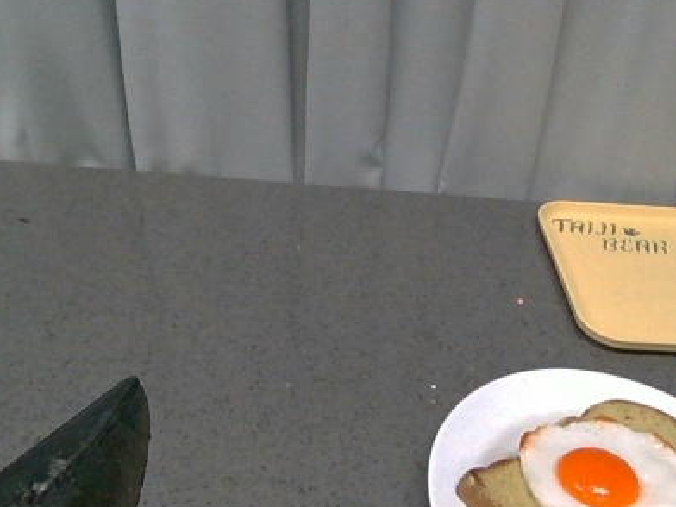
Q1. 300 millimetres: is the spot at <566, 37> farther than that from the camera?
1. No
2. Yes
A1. 2. Yes

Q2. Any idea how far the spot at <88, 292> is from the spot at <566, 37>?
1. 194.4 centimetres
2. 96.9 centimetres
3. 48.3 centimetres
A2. 3. 48.3 centimetres

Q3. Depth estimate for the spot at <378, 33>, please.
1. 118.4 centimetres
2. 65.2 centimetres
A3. 2. 65.2 centimetres

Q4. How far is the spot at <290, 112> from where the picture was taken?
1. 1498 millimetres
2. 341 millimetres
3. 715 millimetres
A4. 3. 715 millimetres

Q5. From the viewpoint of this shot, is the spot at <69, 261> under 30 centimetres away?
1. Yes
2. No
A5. 2. No

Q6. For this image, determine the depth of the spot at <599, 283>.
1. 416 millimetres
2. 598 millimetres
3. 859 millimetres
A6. 2. 598 millimetres

